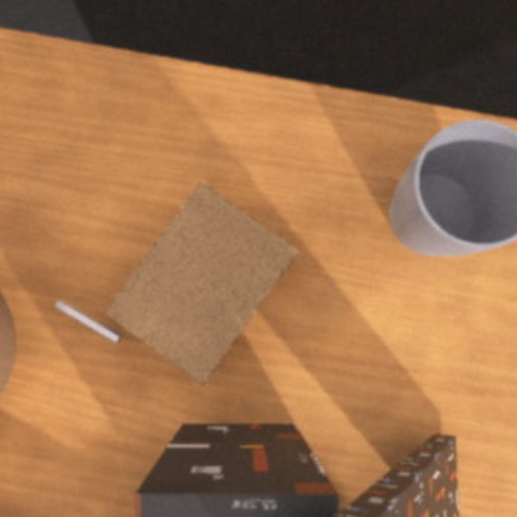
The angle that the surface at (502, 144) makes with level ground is 88 degrees.
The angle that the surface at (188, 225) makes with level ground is 0 degrees.
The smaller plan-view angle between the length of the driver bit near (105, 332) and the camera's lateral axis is 30 degrees.
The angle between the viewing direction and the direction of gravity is 9 degrees.
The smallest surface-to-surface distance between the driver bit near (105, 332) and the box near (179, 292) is 0.008 meters.
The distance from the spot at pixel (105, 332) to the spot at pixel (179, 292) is 0.071 meters.
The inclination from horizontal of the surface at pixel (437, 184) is 1 degree.
